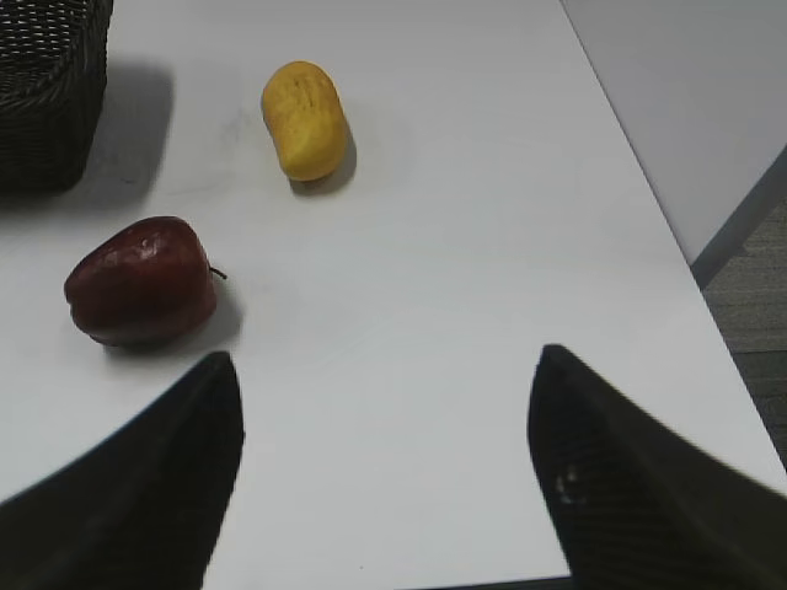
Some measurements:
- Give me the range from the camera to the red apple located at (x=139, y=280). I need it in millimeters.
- roughly 336 mm
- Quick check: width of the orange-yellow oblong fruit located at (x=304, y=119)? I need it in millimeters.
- roughly 56 mm
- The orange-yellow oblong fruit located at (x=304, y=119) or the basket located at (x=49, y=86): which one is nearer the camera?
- the basket
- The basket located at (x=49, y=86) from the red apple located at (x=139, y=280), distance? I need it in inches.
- roughly 5.6 in
